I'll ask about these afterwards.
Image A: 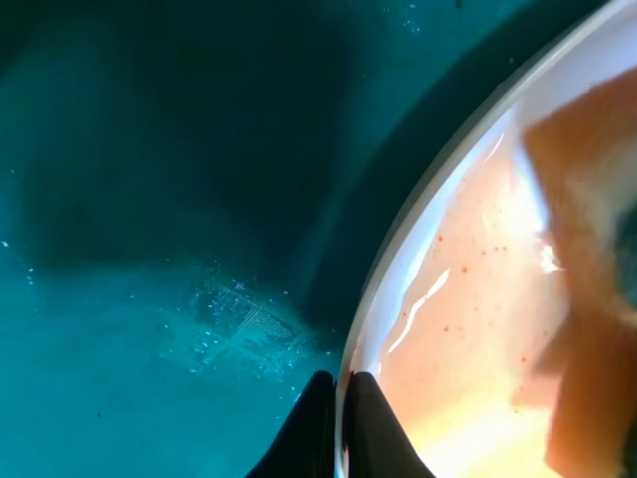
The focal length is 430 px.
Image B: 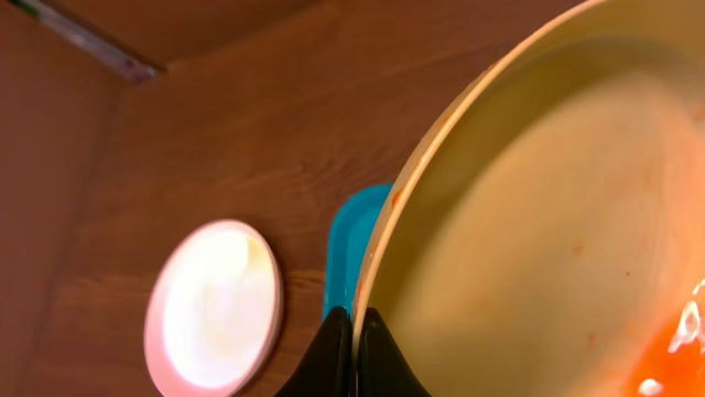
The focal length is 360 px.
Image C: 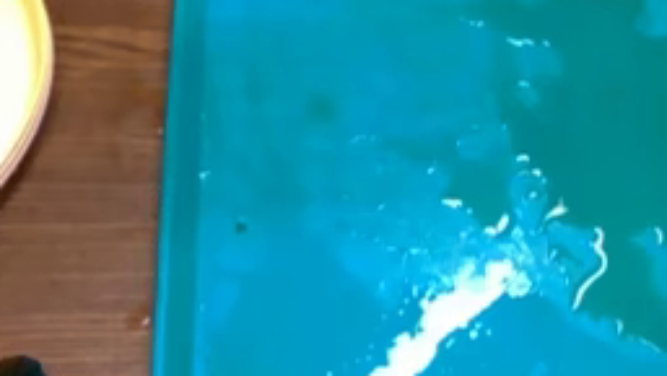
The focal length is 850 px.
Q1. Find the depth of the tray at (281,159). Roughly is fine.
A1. 15 inches

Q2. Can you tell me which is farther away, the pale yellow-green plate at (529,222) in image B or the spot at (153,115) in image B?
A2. the spot at (153,115) in image B

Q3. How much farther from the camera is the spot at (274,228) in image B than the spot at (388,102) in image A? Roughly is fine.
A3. 13 inches

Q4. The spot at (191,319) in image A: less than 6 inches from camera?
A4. yes

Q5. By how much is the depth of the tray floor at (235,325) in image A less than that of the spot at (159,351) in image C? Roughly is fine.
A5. 10 inches

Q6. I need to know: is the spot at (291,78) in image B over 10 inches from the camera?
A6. yes

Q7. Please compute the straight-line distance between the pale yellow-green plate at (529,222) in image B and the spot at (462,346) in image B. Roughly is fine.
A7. 2 inches

